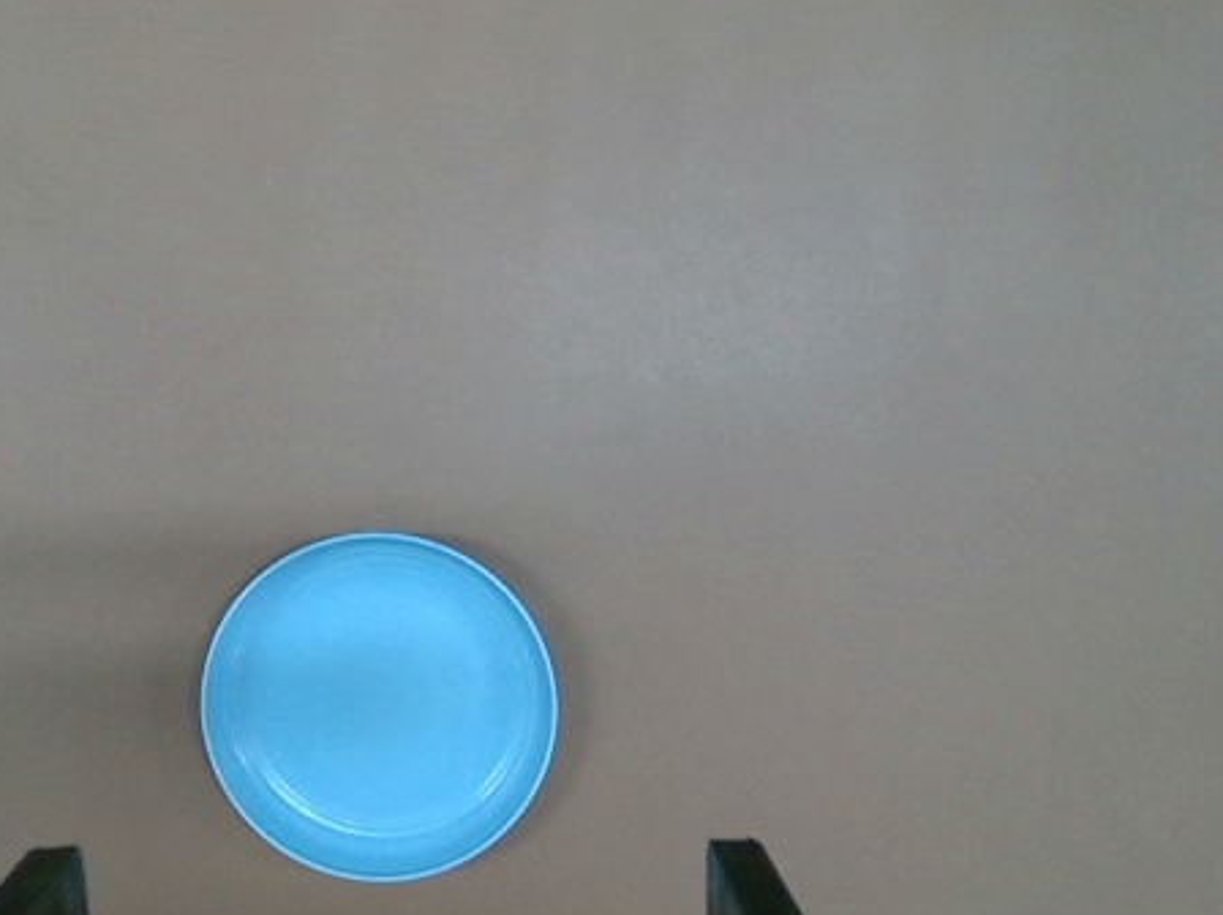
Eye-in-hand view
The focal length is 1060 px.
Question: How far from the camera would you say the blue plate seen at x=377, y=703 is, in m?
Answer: 0.600

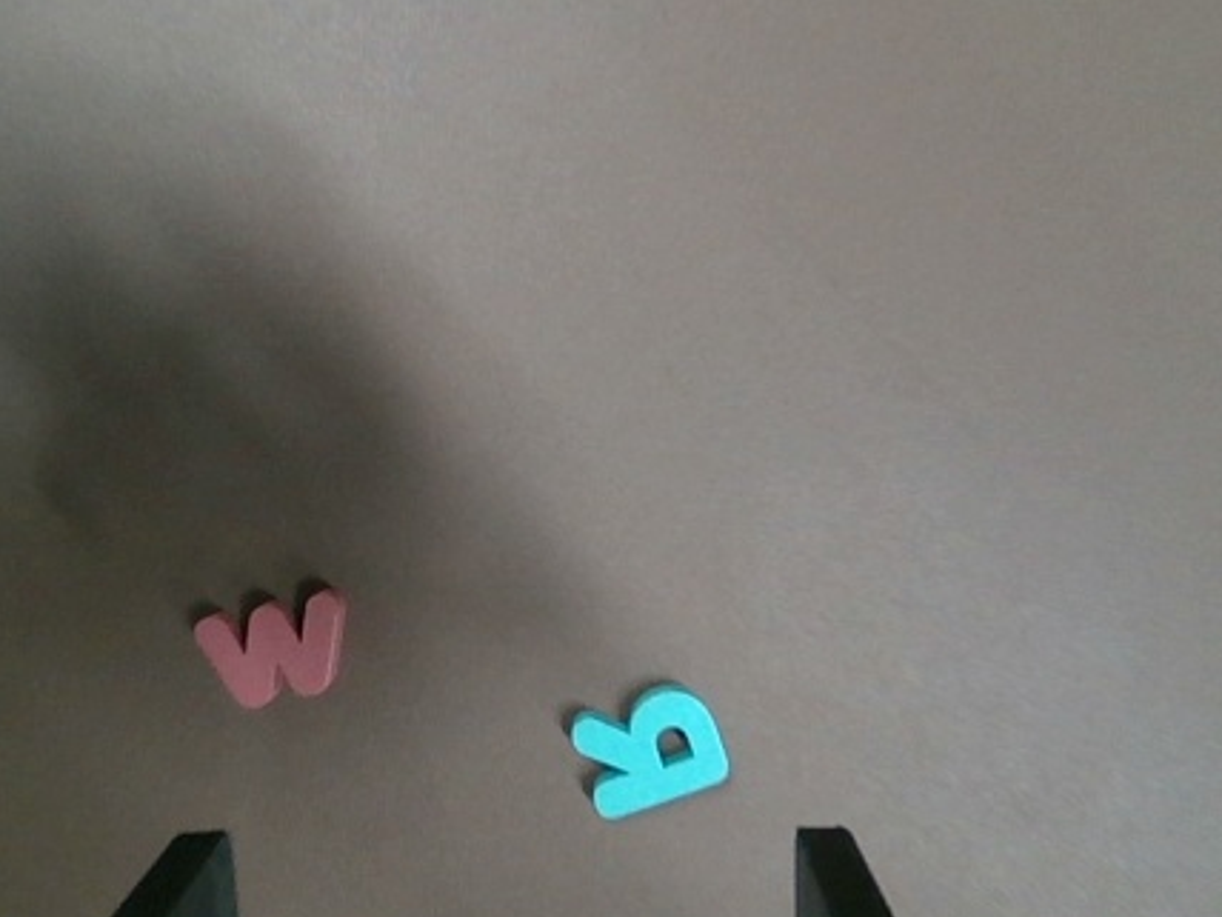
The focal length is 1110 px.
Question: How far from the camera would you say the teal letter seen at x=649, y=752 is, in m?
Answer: 0.270

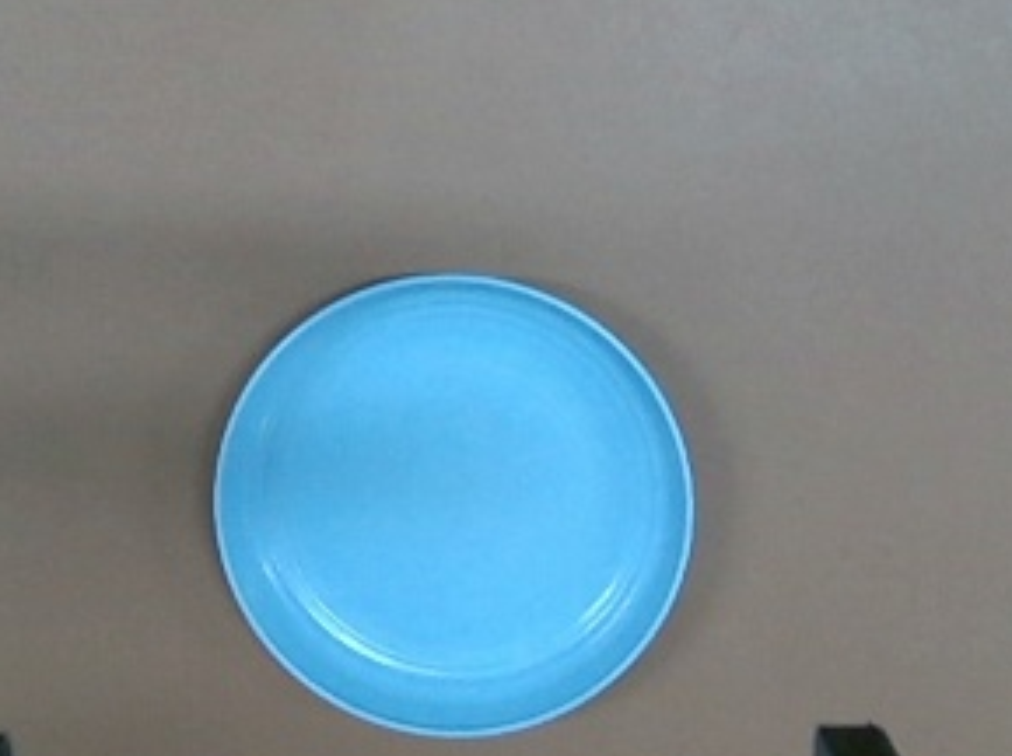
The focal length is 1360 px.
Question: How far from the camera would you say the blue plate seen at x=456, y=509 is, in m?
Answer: 0.577

